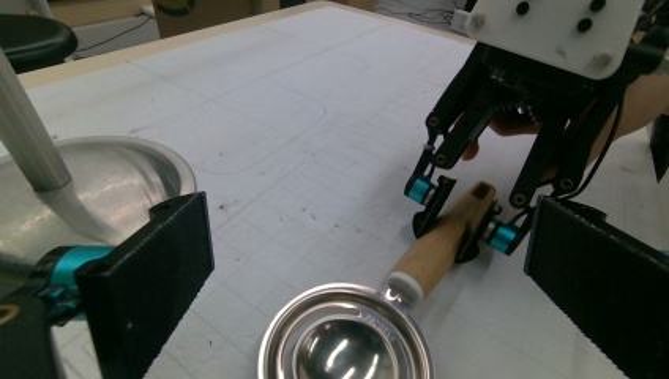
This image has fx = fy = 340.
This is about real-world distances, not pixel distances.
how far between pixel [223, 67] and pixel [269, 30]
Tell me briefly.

Straight-line distance, pixel [223, 67] to pixel [269, 30]: 14.3 centimeters.

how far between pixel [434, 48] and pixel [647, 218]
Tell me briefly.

Straight-line distance, pixel [434, 48] to pixel [647, 218]: 35.5 centimeters.

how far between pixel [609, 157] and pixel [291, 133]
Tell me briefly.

Straight-line distance, pixel [609, 157] to pixel [291, 133]: 30.2 centimeters.

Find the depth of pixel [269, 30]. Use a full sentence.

The estimated depth of pixel [269, 30] from the camera is 49.0 centimeters.

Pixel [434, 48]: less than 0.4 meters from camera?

no

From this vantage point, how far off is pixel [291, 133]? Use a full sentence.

Relative to the camera, pixel [291, 133] sits at a depth of 29.5 centimeters.

